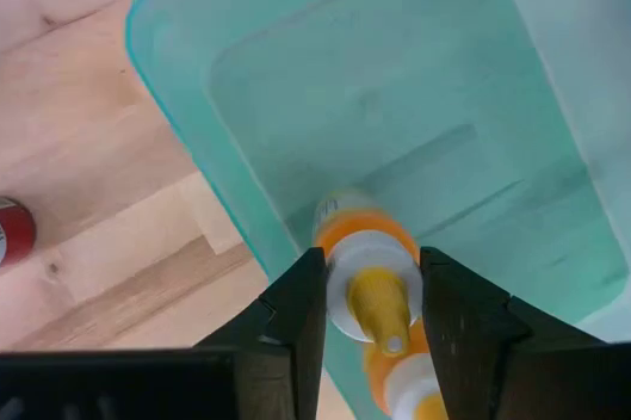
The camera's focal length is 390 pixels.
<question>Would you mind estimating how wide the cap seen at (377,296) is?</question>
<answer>roughly 1.4 centimetres</answer>
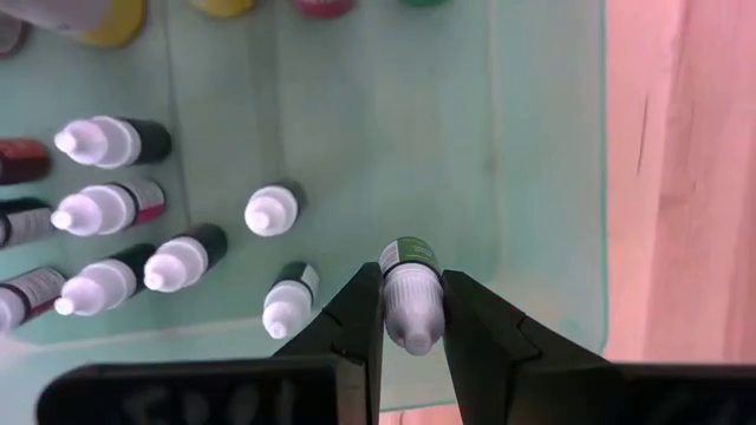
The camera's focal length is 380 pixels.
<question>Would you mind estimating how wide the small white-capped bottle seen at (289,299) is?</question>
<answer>roughly 1.7 centimetres</answer>
